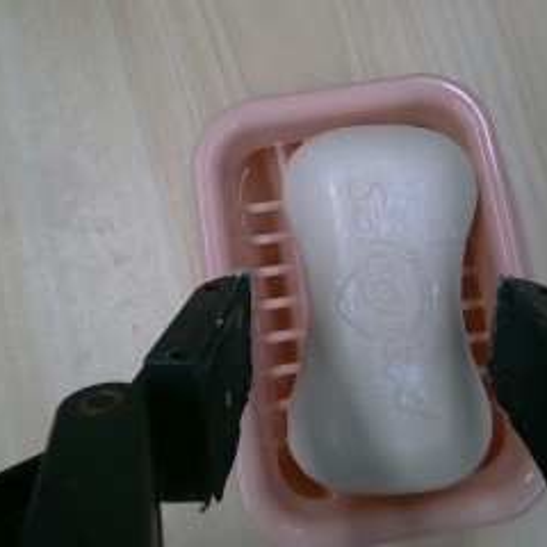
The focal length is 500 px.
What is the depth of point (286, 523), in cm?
12.4
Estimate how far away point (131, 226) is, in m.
0.165
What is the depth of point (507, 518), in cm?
12.7
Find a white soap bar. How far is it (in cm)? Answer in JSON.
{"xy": [388, 418], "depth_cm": 11.3}
